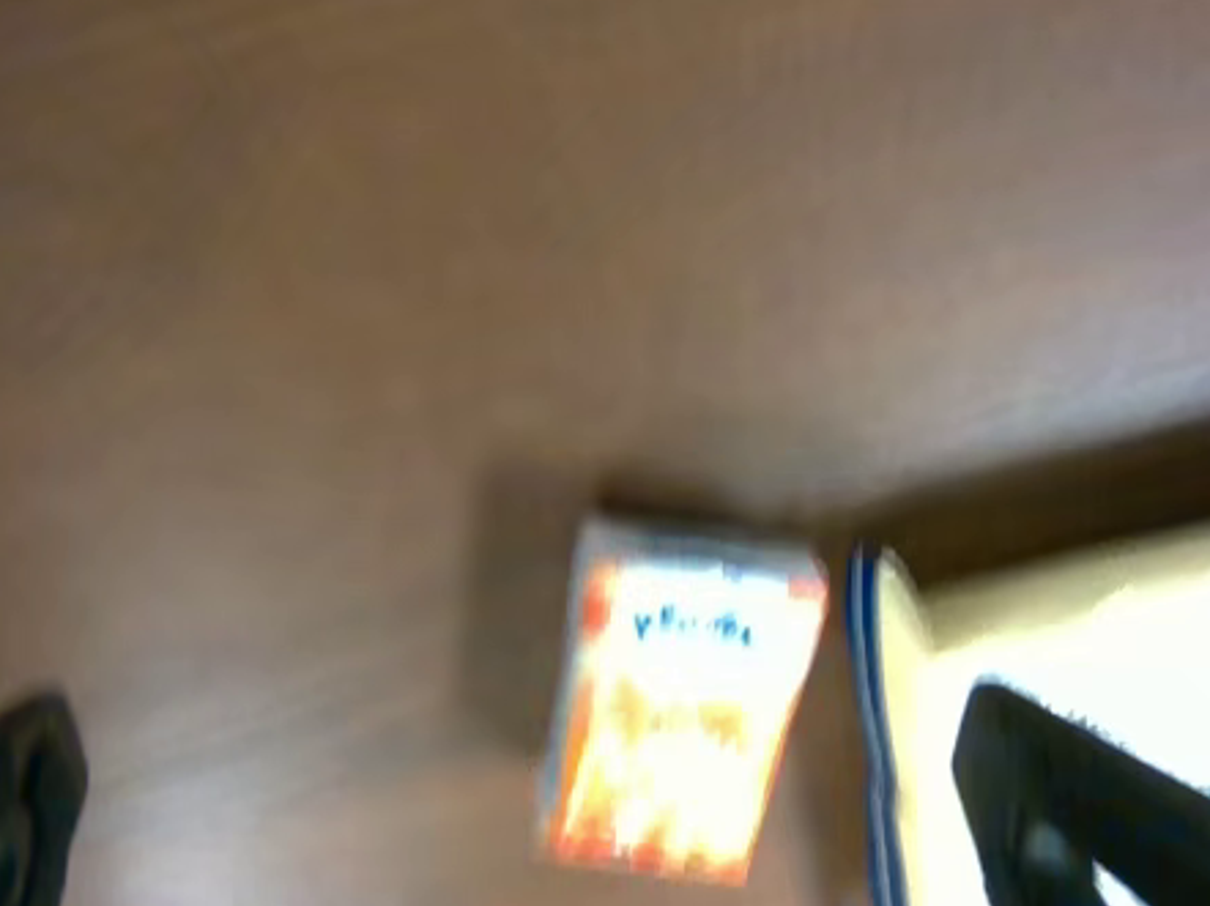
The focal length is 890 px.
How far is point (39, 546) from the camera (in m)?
0.216
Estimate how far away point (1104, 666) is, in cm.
18.9
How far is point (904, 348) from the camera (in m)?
0.206
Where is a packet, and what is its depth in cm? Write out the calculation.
Pixel: (696, 611)
Edge pixels: (562, 686), (786, 720)
Size in the image = sqrt((786 - 562)**2 + (720 - 686)**2) = 227 px
Actual size ~ 4.9 cm
Distance from the camera = focal length * actual size / size in the image = 890 * 4.9 / 227 = 19.2 cm
